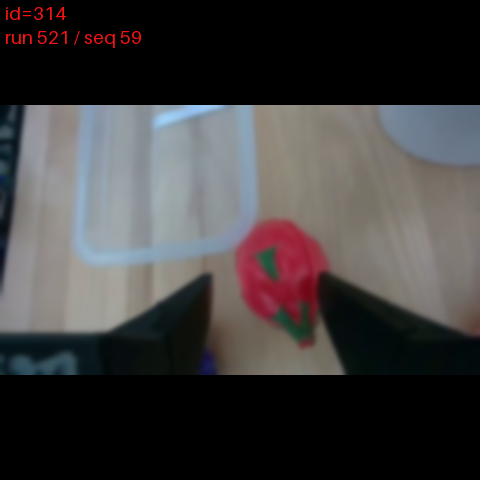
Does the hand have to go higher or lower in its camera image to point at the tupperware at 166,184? up
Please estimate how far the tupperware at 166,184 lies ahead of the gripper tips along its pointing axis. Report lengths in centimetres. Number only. 11.4
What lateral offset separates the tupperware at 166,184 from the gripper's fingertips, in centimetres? left: 7.6
